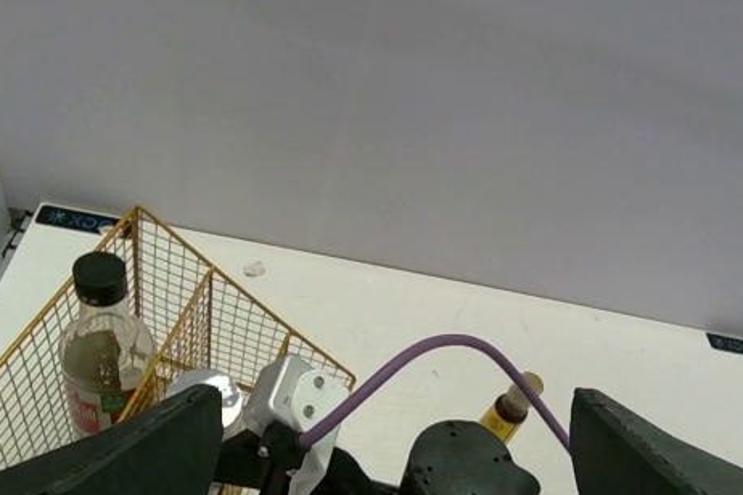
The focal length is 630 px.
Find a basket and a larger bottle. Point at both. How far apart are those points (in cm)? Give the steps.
Basket: pixel (205, 320), depth ≈ 60.2 cm
Larger bottle: pixel (108, 349), depth ≈ 43.8 cm
Gap in the image plane ≈ 2.6 cm
Depth gap = 60.2 - 43.8 = 16.4 cm
Straight-line distance = √(gap in the image plane² + depth gap²) = √(2.6² + 16.4²) = 16.6 cm
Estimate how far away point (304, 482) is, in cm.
34.5
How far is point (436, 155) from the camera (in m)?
0.749
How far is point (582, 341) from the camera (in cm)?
91.8
